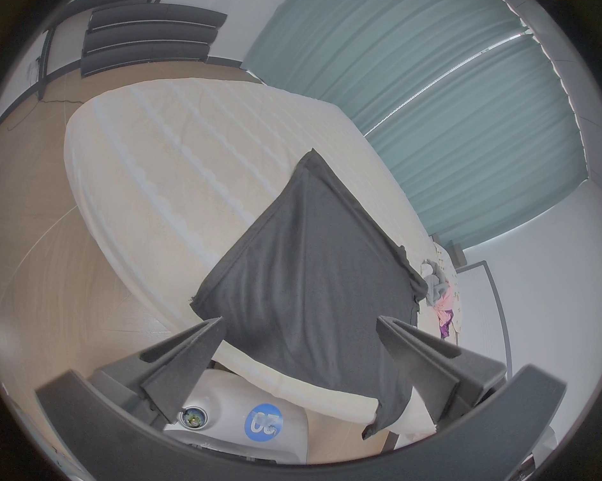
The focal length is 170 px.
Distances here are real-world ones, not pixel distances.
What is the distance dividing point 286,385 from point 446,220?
205.7cm

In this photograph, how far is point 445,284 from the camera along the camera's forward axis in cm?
59.6

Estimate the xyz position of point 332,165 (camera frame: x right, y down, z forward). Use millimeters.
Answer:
(92, -222, 463)

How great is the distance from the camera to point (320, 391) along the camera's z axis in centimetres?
18.8

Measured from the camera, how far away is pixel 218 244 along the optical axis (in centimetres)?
18.6

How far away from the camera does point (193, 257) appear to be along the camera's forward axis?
164 millimetres

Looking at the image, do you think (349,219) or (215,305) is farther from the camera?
(349,219)

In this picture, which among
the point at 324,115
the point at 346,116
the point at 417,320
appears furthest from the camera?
the point at 346,116

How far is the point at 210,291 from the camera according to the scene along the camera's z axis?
16.2 cm

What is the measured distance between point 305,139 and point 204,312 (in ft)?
1.575

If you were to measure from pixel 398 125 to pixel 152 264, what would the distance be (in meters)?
1.761

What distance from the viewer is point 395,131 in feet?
3.882

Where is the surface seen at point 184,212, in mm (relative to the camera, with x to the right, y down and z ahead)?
(-139, -33, 171)

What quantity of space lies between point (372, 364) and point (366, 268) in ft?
0.657

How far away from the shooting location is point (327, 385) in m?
0.193

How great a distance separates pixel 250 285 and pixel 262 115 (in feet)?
1.340

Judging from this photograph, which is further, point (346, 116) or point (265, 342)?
point (346, 116)

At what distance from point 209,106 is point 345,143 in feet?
1.975

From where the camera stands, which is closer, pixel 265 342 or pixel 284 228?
pixel 265 342

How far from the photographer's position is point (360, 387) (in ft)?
0.730

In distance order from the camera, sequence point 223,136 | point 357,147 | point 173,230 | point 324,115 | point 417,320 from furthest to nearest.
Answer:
point 357,147, point 324,115, point 417,320, point 223,136, point 173,230

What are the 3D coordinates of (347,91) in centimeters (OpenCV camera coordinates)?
(41.5, -133.5, 113.1)

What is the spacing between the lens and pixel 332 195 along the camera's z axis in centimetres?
37.5
